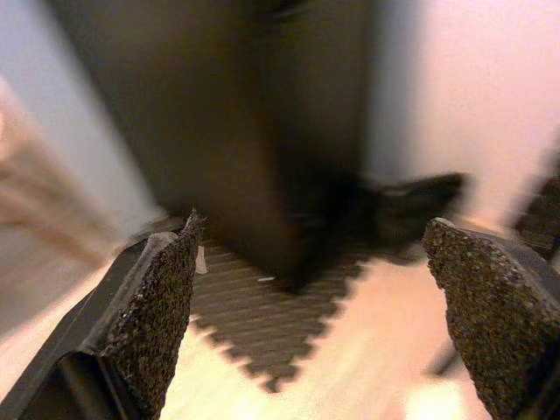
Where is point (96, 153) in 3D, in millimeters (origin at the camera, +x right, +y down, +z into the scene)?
(-551, -153, 1047)

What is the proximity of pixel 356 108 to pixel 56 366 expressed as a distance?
83.8cm

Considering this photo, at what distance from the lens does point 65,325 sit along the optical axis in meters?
0.065

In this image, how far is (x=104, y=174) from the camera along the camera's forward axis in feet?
3.652

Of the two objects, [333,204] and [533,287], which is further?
[333,204]

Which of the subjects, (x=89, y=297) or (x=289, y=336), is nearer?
(x=89, y=297)

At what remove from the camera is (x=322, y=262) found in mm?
881

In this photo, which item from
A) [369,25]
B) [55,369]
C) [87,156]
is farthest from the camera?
[87,156]

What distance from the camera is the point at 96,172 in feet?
3.599

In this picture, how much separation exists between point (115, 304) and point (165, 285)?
1.3cm

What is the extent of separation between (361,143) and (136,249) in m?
0.883

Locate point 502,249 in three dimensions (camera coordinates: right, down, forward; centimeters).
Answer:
(4.8, 1.0, 7.5)

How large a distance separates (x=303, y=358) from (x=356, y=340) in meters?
0.124

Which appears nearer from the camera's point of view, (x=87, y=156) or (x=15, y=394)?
(x=15, y=394)

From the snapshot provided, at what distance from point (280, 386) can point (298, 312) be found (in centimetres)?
16.1

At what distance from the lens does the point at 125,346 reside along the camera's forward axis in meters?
0.061

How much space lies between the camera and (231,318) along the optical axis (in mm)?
839

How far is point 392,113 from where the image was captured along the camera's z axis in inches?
36.01

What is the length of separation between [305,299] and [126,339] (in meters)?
0.807

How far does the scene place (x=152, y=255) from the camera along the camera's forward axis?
7.5 cm

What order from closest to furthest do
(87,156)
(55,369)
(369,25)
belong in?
(55,369) < (369,25) < (87,156)

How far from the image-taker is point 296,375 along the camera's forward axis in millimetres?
756

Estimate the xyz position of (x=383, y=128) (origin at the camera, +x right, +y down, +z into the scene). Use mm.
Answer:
(278, -207, 951)
